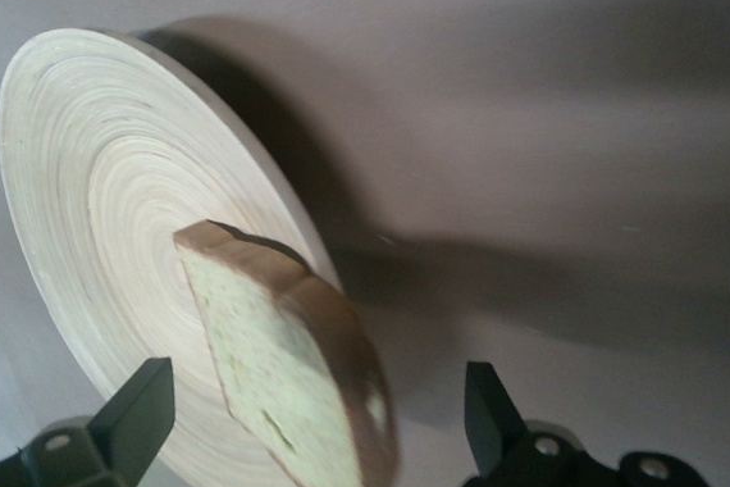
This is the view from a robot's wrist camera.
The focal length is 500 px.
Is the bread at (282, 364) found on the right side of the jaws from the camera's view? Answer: No
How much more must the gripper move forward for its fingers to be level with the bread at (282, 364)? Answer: 0.030m
